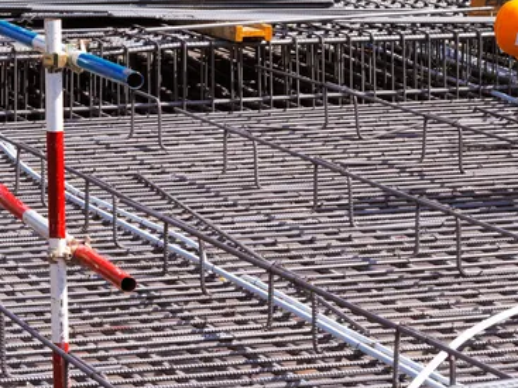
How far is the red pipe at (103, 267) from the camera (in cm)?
481.6
